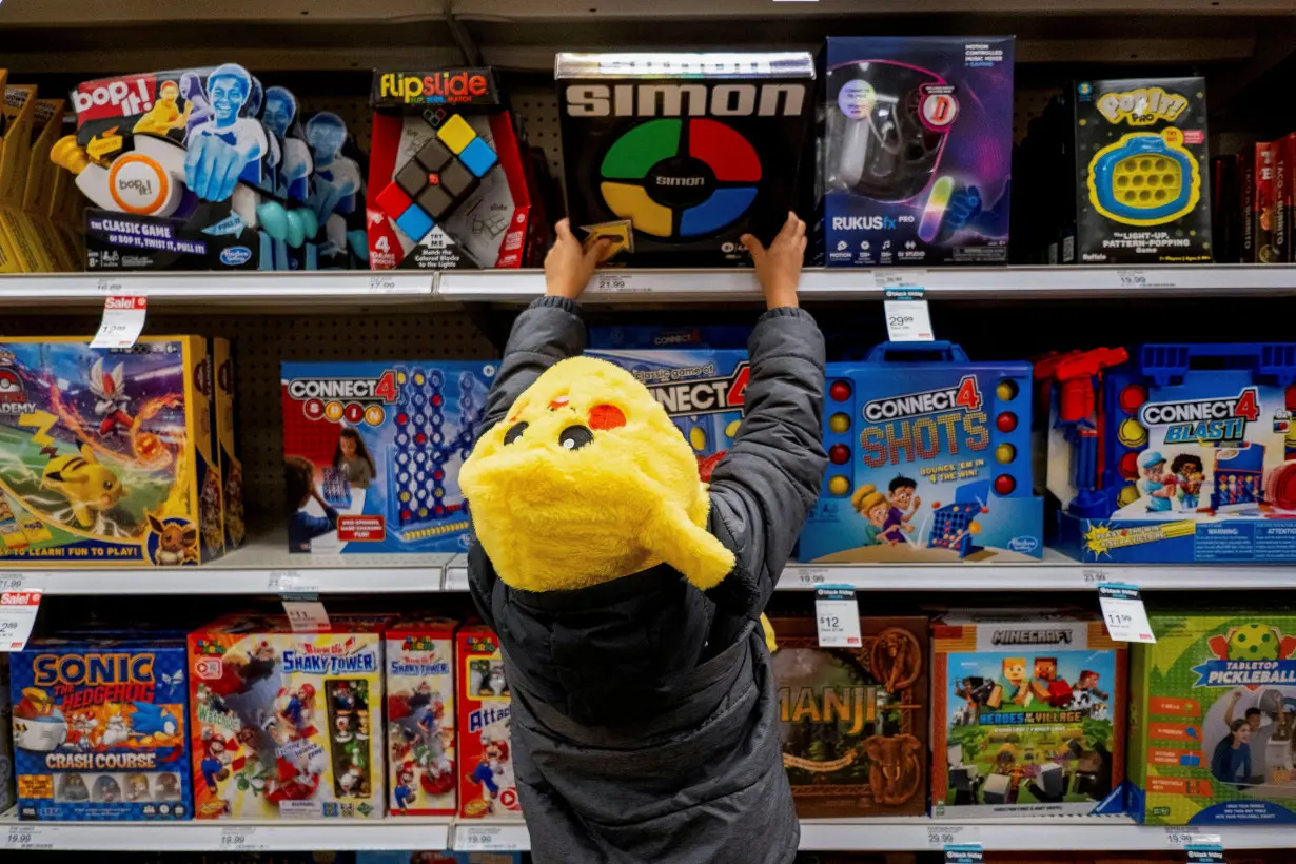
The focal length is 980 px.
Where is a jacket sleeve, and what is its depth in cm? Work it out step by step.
Pixel: (770, 457)
Endpoints: (742, 613), (799, 310)
Size in the image = sqrt((799 - 742)^2 + (613 - 310)^2) = 308 px
True size: about 30.3 cm
Depth = focal length * true size / size in the image = 980 * 30.3 / 308 = 96.4 cm
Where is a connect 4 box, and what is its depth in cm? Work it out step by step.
Pixel: (924, 462)
Endpoints: (802, 560), (1028, 371)
Size in the image = sqrt((1028 - 802)^2 + (560 - 371)^2) = 295 px
True size: about 34.9 cm
Depth = focal length * true size / size in the image = 980 * 34.9 / 295 = 115.9 cm
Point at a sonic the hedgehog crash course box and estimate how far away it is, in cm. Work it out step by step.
Pixel: (101, 729)
Endpoints: (78, 636), (124, 820)
Size in the image = sqrt((124 - 78)^2 + (820 - 636)^2) = 190 px
True size: about 23.4 cm
Depth = focal length * true size / size in the image = 980 * 23.4 / 190 = 120.7 cm
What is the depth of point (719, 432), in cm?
117.3
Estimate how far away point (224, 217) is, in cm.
117.1
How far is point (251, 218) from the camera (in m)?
1.176
